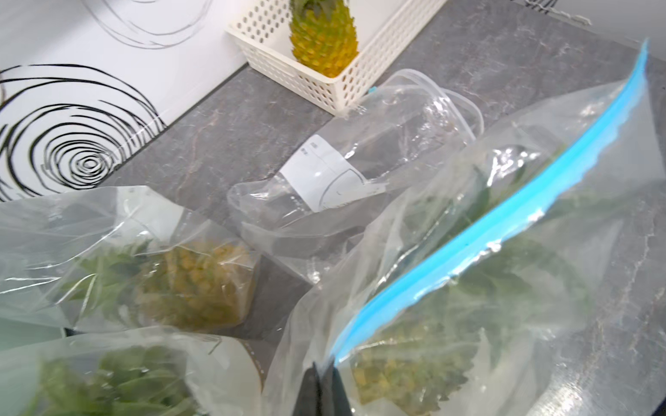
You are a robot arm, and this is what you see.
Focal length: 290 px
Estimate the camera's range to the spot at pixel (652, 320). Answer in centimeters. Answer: 30.1 centimetres
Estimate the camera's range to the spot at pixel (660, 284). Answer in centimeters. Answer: 31.4 centimetres
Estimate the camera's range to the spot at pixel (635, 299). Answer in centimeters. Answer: 31.1 centimetres
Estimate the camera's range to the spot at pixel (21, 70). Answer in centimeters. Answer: 38.4 centimetres
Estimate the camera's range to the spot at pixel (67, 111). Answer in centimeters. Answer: 44.3 centimetres
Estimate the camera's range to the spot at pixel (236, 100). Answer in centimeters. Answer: 53.1 centimetres
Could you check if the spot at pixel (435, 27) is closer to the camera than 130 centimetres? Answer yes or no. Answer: yes
